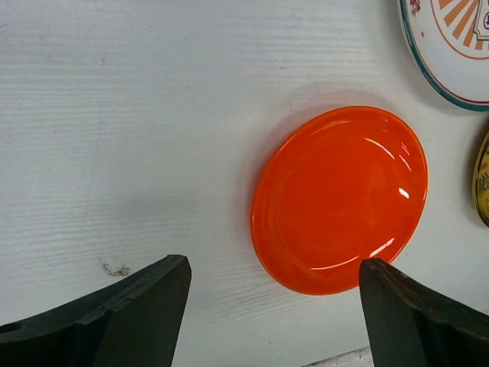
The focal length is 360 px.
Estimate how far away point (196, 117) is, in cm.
21.3
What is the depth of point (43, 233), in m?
0.206
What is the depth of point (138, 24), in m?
0.183
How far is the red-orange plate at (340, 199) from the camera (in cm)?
26.8
